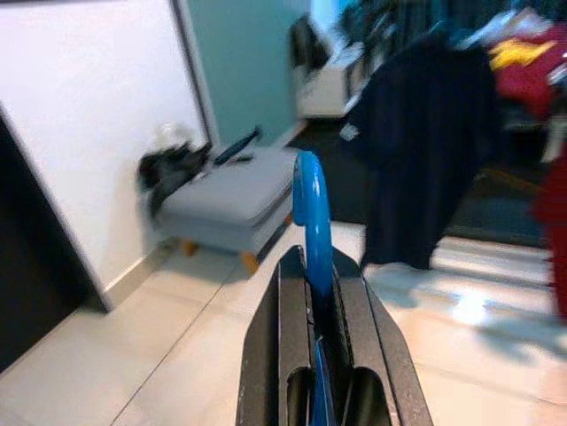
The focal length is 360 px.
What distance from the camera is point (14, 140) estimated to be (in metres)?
0.993

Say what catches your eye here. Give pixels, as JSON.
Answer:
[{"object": "blue hanger", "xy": [310, 207]}]

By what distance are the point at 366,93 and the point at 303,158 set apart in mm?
779

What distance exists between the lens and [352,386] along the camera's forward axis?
67 millimetres

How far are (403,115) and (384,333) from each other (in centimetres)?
85.1

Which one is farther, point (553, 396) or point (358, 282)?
point (553, 396)

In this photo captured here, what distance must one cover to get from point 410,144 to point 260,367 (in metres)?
0.901

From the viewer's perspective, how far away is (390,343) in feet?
0.230

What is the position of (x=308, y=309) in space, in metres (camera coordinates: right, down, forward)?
(0.005, 0.021, 0.075)

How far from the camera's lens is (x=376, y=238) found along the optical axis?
1051 mm

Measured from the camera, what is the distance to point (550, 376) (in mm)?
967

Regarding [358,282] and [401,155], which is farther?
[401,155]

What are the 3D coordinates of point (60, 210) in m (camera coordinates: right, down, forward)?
(-0.714, 0.014, 1.145)

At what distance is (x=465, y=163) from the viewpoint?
3.090 feet

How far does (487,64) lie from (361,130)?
328mm

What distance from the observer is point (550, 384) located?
0.943m

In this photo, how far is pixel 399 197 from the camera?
38.25 inches
